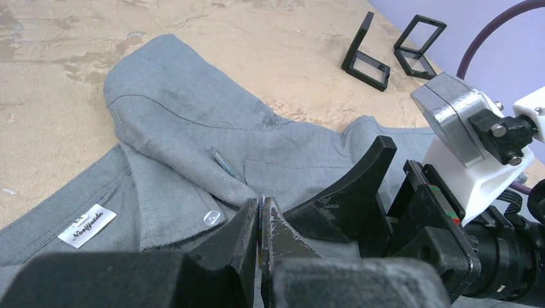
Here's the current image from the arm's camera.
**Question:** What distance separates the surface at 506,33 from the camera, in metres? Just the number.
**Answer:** 0.48

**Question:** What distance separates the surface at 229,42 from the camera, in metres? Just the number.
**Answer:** 0.39

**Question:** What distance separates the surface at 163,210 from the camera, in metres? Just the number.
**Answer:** 0.20

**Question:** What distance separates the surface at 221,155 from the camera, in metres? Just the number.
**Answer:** 0.25

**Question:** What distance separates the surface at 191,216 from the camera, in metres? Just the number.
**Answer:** 0.20

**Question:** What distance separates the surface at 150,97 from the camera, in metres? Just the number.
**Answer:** 0.24

